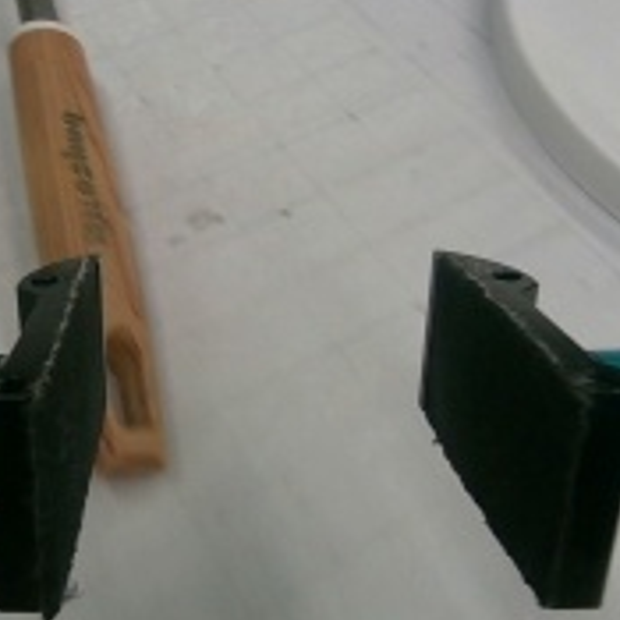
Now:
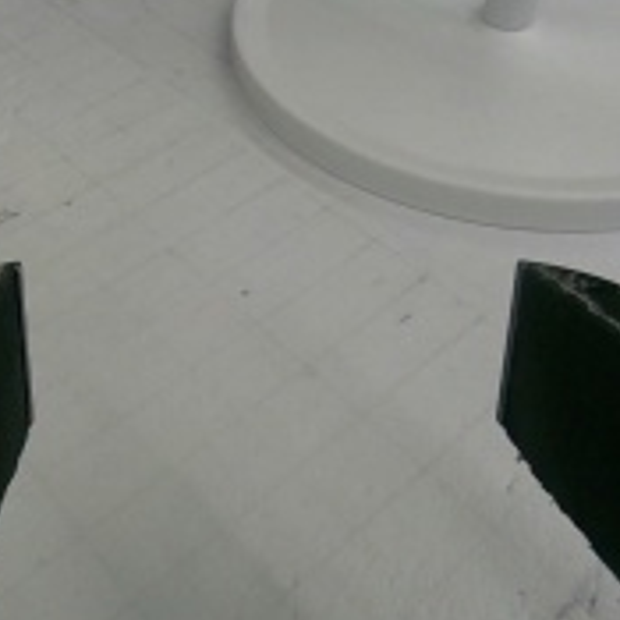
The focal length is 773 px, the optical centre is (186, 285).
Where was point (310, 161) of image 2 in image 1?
[600, 203]
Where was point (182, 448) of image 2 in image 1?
[440, 611]
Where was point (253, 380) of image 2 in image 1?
hidden
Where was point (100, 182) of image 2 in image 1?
[326, 189]
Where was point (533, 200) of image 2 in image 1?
out of view
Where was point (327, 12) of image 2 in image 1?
out of view
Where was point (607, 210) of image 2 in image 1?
out of view
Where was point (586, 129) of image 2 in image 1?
out of view
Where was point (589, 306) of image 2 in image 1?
on the gripper
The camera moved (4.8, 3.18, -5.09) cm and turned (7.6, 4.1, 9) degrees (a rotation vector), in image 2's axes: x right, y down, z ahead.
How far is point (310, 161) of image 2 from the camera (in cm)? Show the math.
Same point in image 1: (600, 203)
Lens distortion: small
Corrected for the turn = (600, 203) rotated by (-7.6, -4.1, -9) degrees = (519, 250)
Shift in x = 519 - 310 = 209 px
Pixels from centre = 519 - 186 = 333 px
Depth = (focal length · move right - pixels from centre · move ahead) / shift = (773 · 4.8 - 333 · (-5.09)) / 209 = (3710.4 - (-1694.97)) / 209 = 5405.37 / 209 = 25.9 cm
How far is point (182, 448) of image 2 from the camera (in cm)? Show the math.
Same point in image 1: (440, 611)
Lens distortion: small
Corrected for the turn = (440, 611) rotated by (-7.6, -4.1, -9) degrees = (452, 687)
Shift in x = 452 - 182 = 270 px
Pixels from centre = 452 - 186 = 266 px
Depth = (focal length · move right - pixels from centre · move ahead) / shift = (773 · 4.8 - 266 · (-5.09)) / 270 = (3710.4 - (-1353.94)) / 270 = 5064.34 / 270 = 18.8 cm
